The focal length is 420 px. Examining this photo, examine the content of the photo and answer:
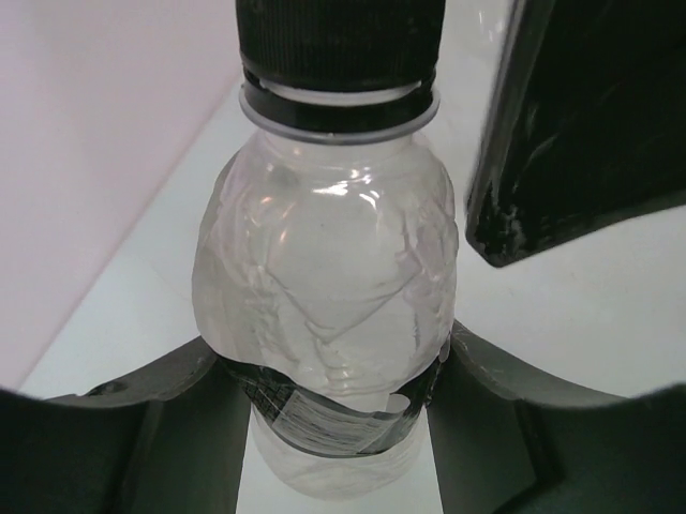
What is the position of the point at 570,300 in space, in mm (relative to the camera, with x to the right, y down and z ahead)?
(156, 28, 289)

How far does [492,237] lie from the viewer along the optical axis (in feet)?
0.293

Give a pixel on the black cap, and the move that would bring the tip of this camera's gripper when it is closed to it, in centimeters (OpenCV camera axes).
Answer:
(339, 43), offset (0.1, -4.7, -9.4)

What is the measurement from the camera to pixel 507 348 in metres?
0.297

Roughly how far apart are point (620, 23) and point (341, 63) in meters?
0.042

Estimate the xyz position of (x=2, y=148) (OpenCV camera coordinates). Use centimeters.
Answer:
(-41.4, -13.5, 49.9)

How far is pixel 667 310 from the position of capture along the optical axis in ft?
0.853

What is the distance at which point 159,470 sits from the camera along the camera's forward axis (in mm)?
66

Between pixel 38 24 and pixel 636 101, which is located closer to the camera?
pixel 636 101

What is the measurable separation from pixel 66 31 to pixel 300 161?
60.2 centimetres

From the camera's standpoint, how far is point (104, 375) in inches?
20.29

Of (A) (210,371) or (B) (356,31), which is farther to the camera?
(A) (210,371)

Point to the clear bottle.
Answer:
[327,268]

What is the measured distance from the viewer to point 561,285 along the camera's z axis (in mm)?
297

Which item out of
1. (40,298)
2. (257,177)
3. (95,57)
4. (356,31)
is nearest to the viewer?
(356,31)

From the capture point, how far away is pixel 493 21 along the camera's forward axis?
0.436 meters

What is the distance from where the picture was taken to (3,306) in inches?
22.03

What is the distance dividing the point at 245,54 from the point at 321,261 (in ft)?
0.113

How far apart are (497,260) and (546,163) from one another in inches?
0.99
